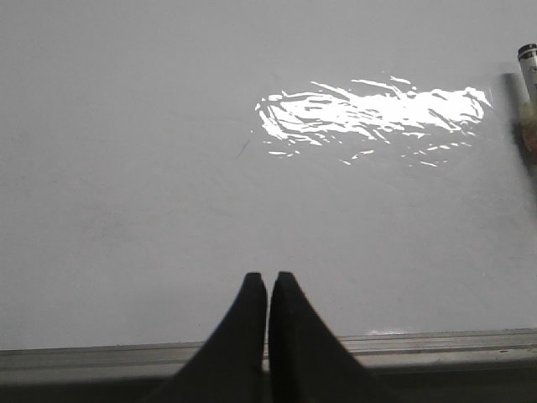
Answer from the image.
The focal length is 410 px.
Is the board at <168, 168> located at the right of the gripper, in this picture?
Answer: no
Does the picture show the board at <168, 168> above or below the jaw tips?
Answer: Above.
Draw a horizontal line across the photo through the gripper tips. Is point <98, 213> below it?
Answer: No.
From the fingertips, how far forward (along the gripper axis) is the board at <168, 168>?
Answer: 165 millimeters forward.
